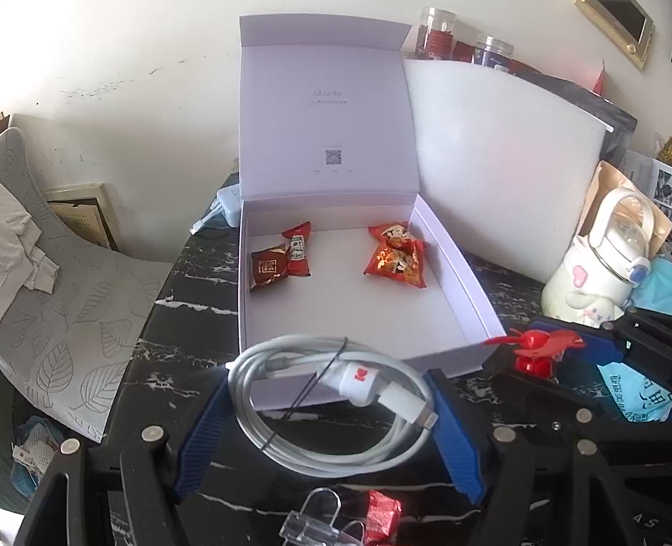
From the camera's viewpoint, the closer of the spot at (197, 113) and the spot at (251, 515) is the spot at (251, 515).
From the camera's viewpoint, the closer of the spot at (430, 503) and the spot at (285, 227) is the spot at (430, 503).
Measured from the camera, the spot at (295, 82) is 33.6 cm away.
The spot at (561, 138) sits 28.0 cm from the camera.
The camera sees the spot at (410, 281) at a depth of 32.8 cm.
